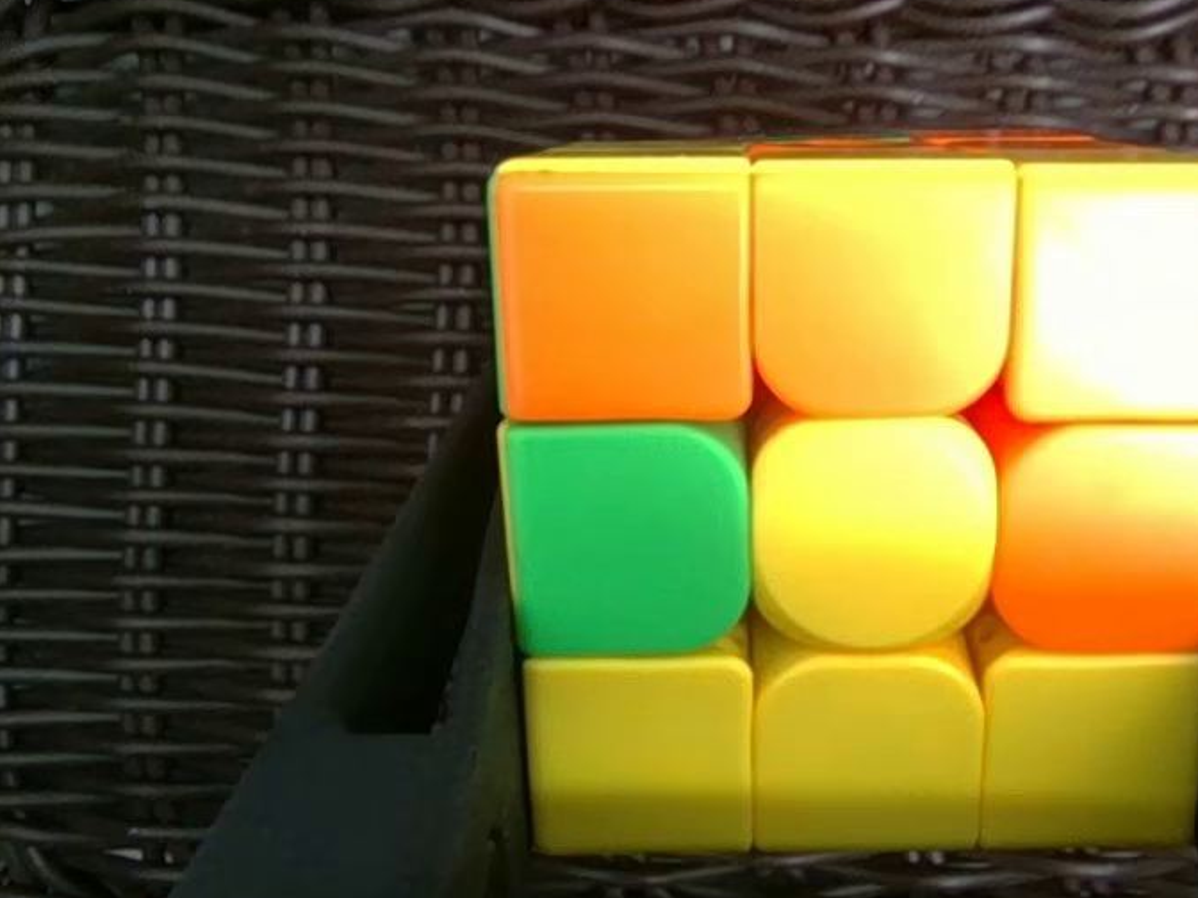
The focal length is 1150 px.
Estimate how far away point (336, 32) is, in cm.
16.0
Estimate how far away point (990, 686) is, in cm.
9.8
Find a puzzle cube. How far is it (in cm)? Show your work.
Pixel: (872, 531)
Opposite edges: (753, 532), (995, 532)
Span in the image = 995 - 753 = 242 px
Real span ≈ 2.0 cm
Depth = focal length * real span / span in the image = 1150 * 2.0 / 242 = 9.5 cm
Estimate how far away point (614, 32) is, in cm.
16.3
